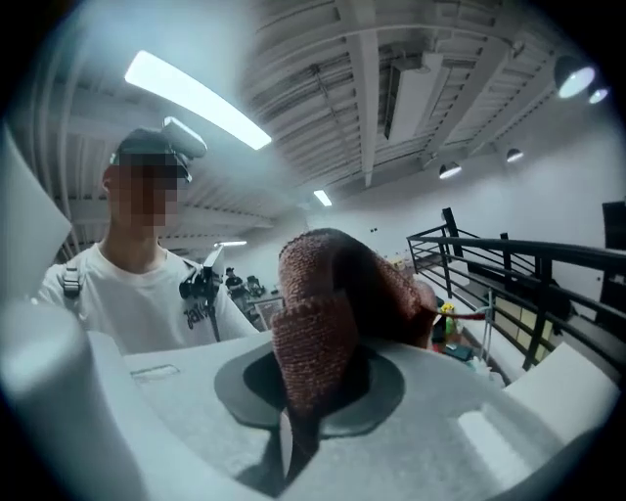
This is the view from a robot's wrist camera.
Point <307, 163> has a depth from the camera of 265.2 cm.
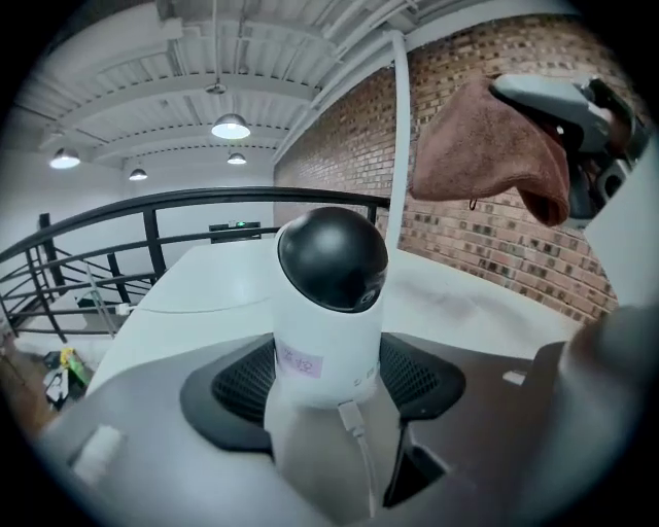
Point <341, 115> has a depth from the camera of 150.5 cm.
